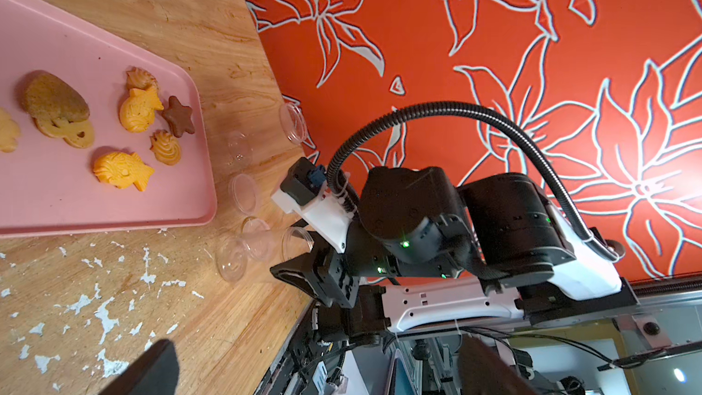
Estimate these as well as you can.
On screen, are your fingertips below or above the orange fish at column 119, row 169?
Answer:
below
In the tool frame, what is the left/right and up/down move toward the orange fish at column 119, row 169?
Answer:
left by 20.2 centimeters; down by 5.1 centimeters
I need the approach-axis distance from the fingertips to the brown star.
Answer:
around 34.1 centimeters
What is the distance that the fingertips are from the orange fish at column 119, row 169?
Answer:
around 30.9 centimeters
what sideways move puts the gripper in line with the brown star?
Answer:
left by 18.1 centimeters
